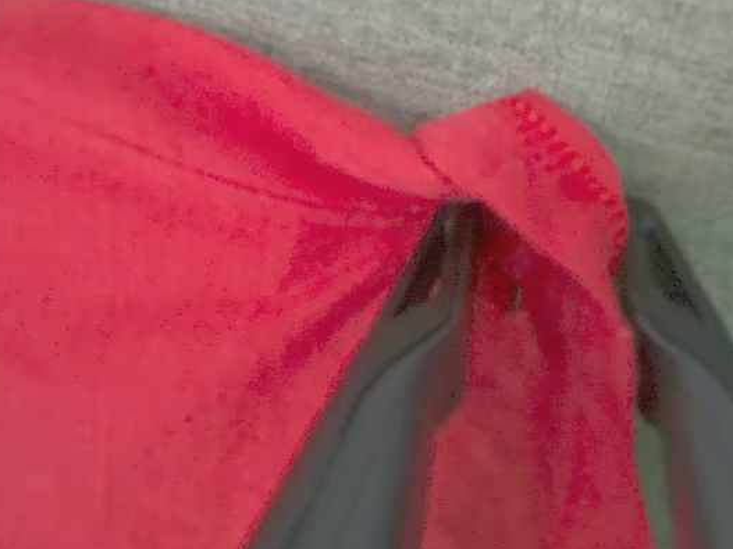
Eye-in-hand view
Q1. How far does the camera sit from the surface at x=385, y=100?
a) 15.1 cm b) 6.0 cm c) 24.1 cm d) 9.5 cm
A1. d) 9.5 cm

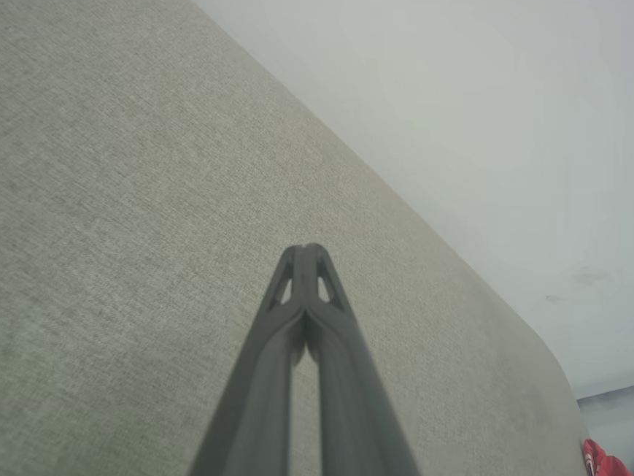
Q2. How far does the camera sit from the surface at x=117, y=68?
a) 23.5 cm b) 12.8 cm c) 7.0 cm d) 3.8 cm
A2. a) 23.5 cm

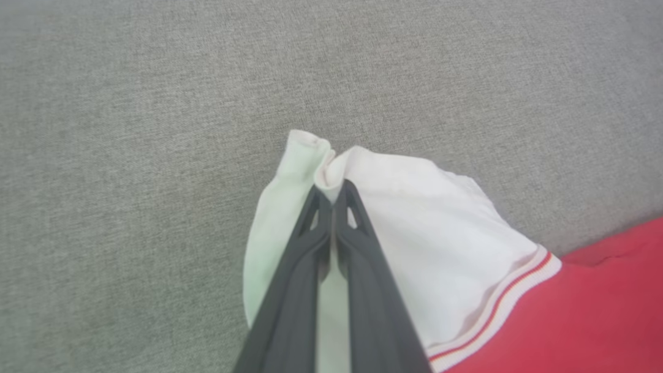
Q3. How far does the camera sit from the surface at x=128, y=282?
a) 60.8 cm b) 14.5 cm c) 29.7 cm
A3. b) 14.5 cm

